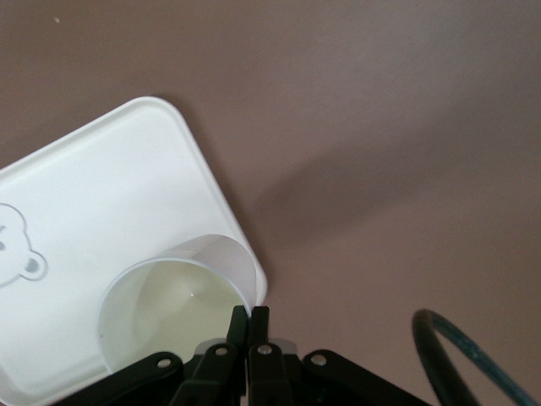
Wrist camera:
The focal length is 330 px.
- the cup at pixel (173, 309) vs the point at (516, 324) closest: The cup at pixel (173, 309).
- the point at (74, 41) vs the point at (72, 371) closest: The point at (74, 41).
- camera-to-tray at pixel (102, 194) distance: 11.8 inches.
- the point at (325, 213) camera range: 12.1 inches.
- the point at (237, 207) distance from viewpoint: 12.1 inches.
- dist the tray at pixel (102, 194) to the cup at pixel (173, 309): 6.1 inches.
